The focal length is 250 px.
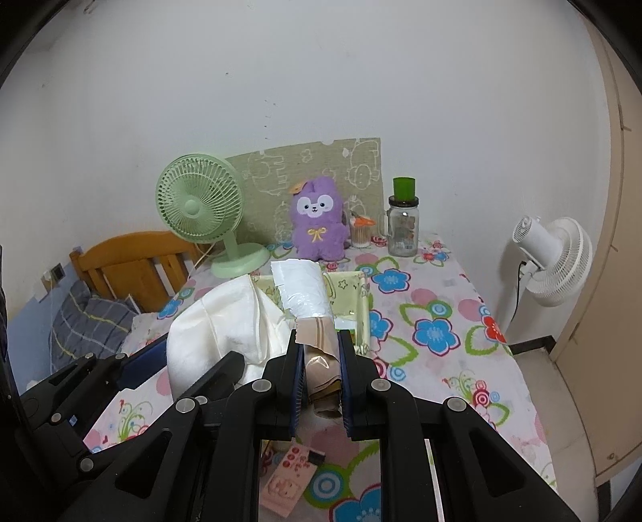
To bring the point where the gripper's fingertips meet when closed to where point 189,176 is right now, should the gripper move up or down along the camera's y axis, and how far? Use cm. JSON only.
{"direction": "up", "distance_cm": 24.4}

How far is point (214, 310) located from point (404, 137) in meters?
0.646

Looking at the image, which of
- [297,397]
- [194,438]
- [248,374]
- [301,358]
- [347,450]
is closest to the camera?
[194,438]

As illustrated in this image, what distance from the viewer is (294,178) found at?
0.655 metres

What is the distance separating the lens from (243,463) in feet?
0.147

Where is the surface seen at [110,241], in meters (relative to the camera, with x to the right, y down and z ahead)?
(-0.887, -0.141, 0.768)

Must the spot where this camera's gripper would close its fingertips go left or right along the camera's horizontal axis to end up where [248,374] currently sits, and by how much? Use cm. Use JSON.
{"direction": "left", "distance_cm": 4.2}

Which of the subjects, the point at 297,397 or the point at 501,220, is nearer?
the point at 297,397

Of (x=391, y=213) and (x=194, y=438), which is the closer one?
(x=194, y=438)

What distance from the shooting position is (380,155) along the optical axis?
598mm

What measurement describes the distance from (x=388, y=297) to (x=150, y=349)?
41.8 cm

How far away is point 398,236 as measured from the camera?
0.560 metres

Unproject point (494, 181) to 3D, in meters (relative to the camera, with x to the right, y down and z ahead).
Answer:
(0.539, -0.288, 0.580)

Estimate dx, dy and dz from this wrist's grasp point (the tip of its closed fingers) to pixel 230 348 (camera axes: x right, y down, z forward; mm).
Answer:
(-52, 6, 3)

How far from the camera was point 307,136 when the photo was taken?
1.930ft

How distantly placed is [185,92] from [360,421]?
84.6cm

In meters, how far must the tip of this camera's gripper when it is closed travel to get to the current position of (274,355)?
0.028

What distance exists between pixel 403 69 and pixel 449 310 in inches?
23.83

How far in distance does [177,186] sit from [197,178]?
55mm

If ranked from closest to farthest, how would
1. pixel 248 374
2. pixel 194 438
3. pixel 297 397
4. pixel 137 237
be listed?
pixel 194 438 → pixel 297 397 → pixel 248 374 → pixel 137 237

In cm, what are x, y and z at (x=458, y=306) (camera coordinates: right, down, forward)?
(26.3, 5.9, 41.2)

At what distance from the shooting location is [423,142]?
22.13 inches

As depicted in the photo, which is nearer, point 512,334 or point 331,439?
point 331,439

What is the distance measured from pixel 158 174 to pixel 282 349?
82.2 cm

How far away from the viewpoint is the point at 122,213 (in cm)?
72.7

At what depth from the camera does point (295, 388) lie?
0.079m

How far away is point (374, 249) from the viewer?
2.098 feet
